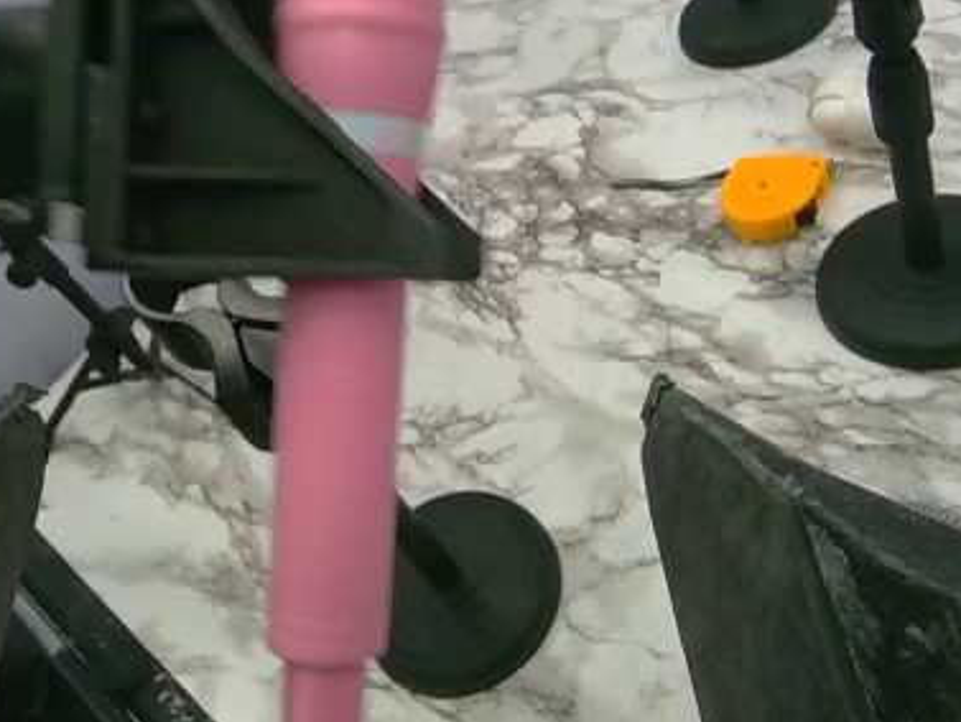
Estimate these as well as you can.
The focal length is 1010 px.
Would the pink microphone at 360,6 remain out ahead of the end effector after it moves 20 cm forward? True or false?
False.

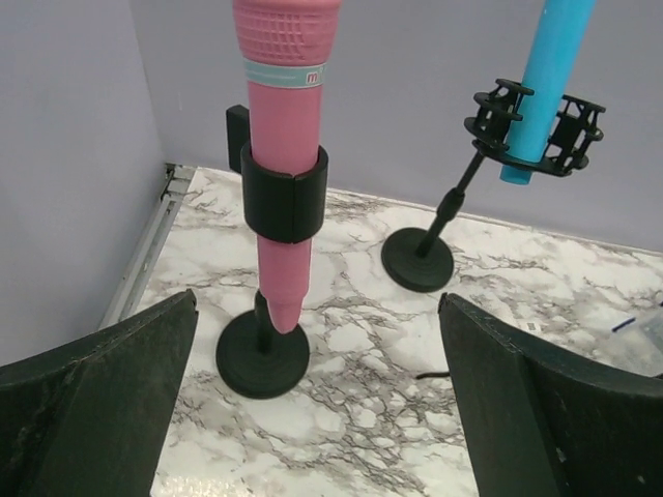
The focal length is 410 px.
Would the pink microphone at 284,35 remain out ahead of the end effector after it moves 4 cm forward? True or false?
True.

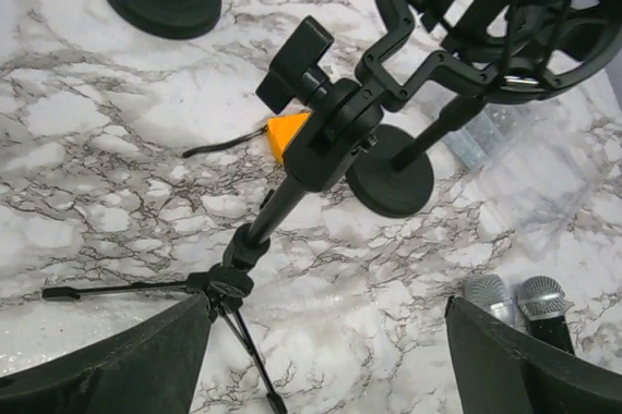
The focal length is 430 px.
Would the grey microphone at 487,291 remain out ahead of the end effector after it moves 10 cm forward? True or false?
True.

